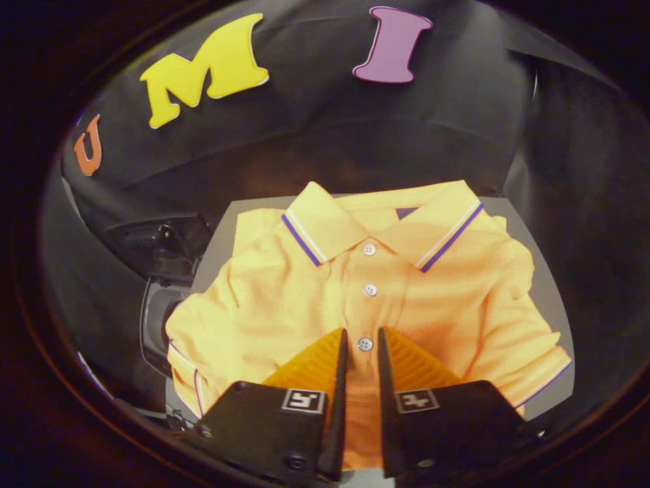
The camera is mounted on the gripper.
Tell me how far into the scene the orange polo shirt seen at (455,305) sits, measured from the camera. [mm] -> 112 mm
Tell me how far into the scene the collar seen at (333,230) sits, measured from the camera. [mm] -> 155 mm
Tell me how far into the scene the spot at pixel (388,204) sits, measured from the camera. [mm] -> 175 mm
Tell me how far into the scene the spot at pixel (301,226) sits, measured from the camera. [mm] -> 162 mm
Tell me how far into the scene the spot at pixel (238,177) sits, measured from the camera. [mm] -> 563 mm
Tell me how far into the scene the spot at pixel (432,126) sits, measured from the camera. [mm] -> 395 mm
Of the two, the spot at pixel (430,229) and the spot at pixel (493,147), which one is farther back? -> The spot at pixel (493,147)
